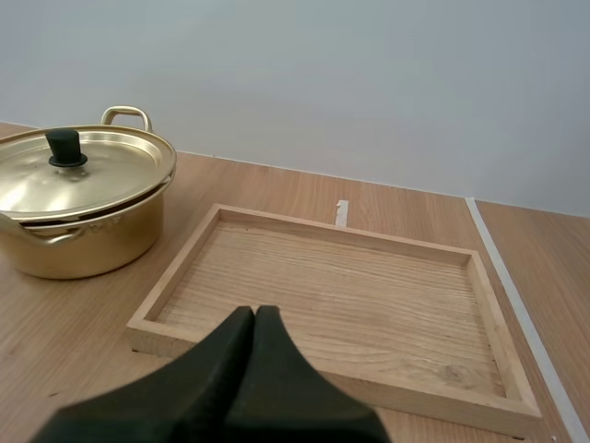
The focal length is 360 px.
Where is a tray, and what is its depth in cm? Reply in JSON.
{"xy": [341, 286], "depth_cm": 30.2}
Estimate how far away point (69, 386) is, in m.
0.220
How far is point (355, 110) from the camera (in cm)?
43.2
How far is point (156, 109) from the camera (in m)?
0.476
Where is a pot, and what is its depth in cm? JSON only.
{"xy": [78, 199], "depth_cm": 25.9}
